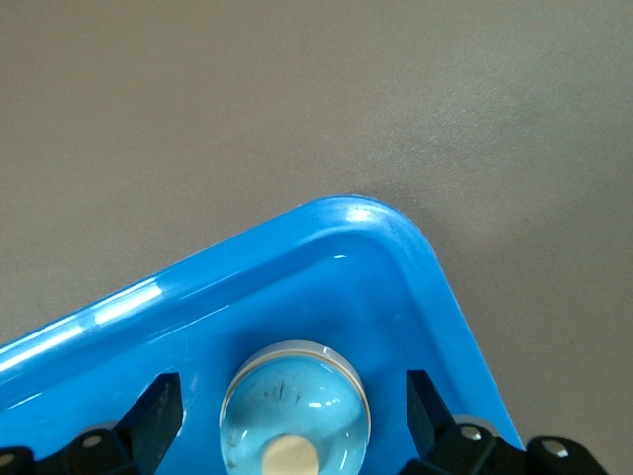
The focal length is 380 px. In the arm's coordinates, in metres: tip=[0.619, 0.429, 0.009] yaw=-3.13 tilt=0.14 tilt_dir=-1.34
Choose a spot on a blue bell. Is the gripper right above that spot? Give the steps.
Blue bell: pixel (295, 406)
Where the gripper would land: (293, 378)
Offset right in the picture ≈ 0.003 m
Offset up in the picture ≈ -0.001 m
Picture right, in the arm's axes = (cos(yaw), sin(yaw)) = (cos(-3.13), sin(-3.13)) = (-1.000, -0.012)
Picture up, in the arm's axes = (-sin(yaw), cos(yaw)) = (0.012, -1.000)
Move = offset right * picture right + offset up * picture up = 0.003 * (-1.000, -0.012) + (-0.001) * (0.012, -1.000) = (-0.003, 0.001) m
Target = tip + move = (0.619, 0.429) + (-0.003, 0.001) = (0.616, 0.430) m
Distance to move = sqrt((-0.003)^2 + 0.001^2) = 0.003 m
Lined up (within 0.02 m)? 0.003 < 0.02, so yes
